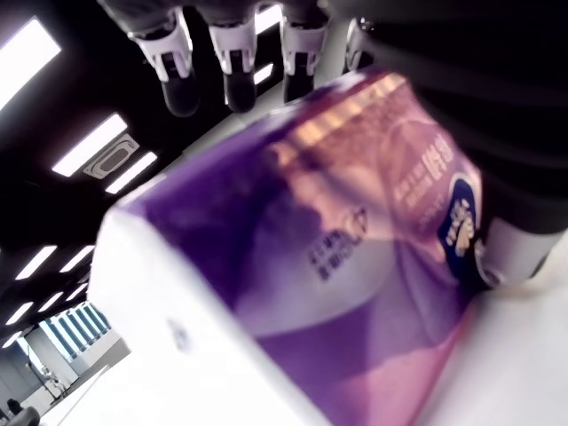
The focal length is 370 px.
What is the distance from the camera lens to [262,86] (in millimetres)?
6039

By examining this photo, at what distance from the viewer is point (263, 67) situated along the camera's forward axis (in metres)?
5.666

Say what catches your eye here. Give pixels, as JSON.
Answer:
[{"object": "pack", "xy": [355, 266]}]
